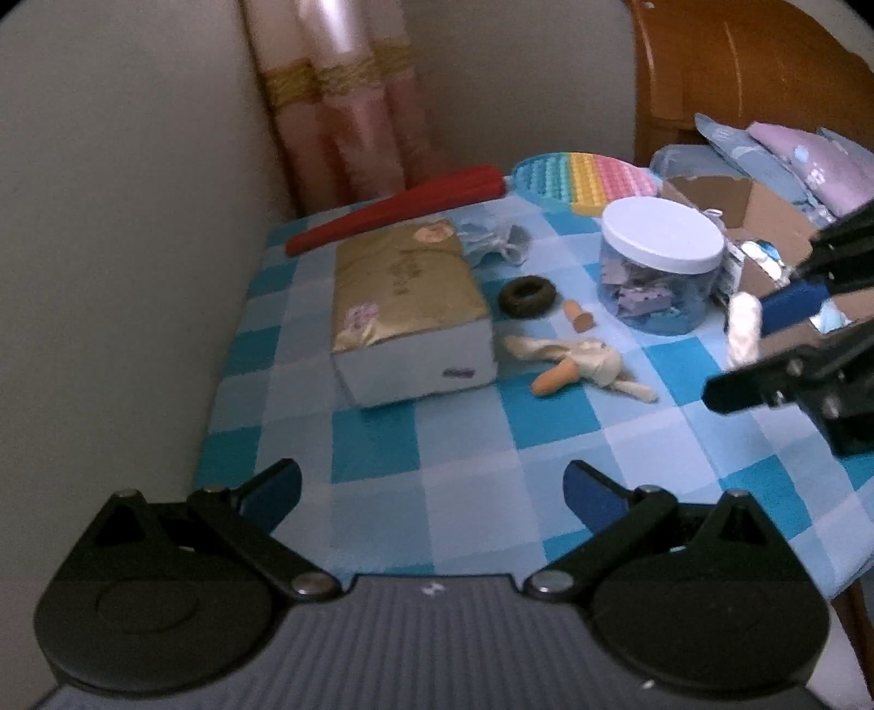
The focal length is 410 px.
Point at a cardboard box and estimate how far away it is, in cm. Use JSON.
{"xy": [411, 331], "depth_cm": 22.8}
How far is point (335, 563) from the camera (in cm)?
19.8
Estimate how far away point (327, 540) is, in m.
0.21
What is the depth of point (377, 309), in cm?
24.2
